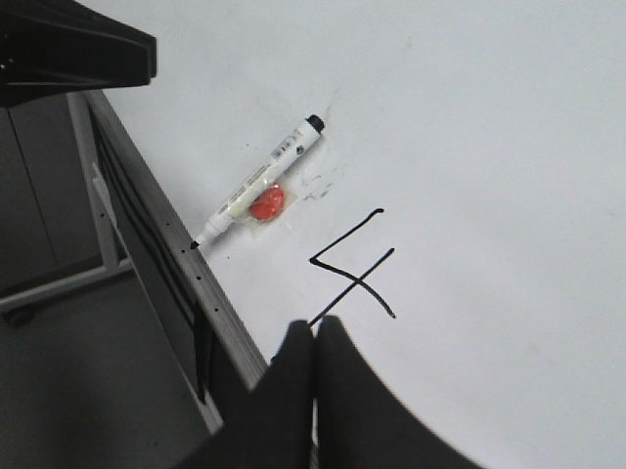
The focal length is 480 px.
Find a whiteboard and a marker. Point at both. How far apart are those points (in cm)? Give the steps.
Whiteboard: at (474, 114), depth: about 29.3 cm
Marker: at (305, 136), depth: about 33.5 cm
Offset across the image: about 10.4 cm
Depth offset = 33.5 - 29.3 = 4.2 cm
Straight-line distance = sqrt(offset across the image^2 + depth offset^2) = sqrt(10.4^2 + 4.2^2) = 11.2 cm
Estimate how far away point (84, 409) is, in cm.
113.7
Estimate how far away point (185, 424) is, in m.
1.124
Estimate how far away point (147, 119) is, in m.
0.456
